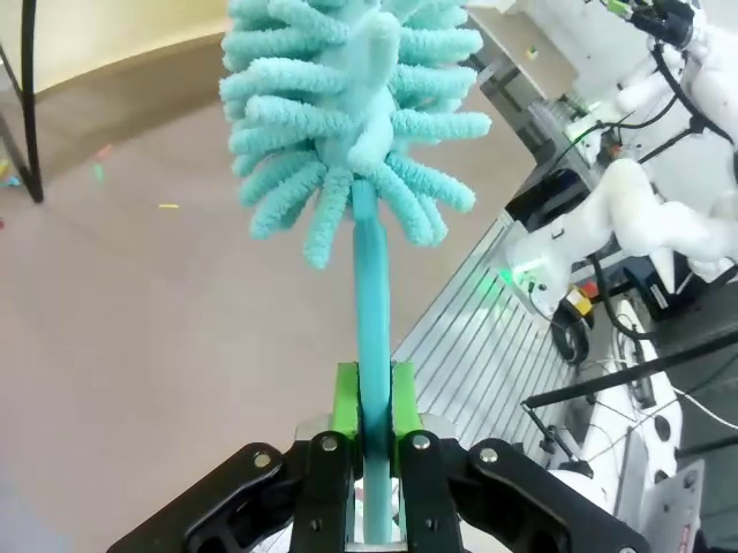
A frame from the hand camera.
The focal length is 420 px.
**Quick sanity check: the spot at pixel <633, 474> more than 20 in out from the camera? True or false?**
true

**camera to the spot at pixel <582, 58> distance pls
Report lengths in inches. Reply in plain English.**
I'd estimate 104.8 in.

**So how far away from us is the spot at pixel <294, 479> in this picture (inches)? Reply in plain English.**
Its depth is about 3.7 in.

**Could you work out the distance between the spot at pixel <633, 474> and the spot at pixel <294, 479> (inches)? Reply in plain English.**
Approximately 43.1 in.

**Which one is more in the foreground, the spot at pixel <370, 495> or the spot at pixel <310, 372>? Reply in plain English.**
The spot at pixel <370, 495> is closer.

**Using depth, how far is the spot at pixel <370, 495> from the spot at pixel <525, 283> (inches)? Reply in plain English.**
Around 36.4 in.

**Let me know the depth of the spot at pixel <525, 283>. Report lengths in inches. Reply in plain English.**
The depth is 38.1 in.

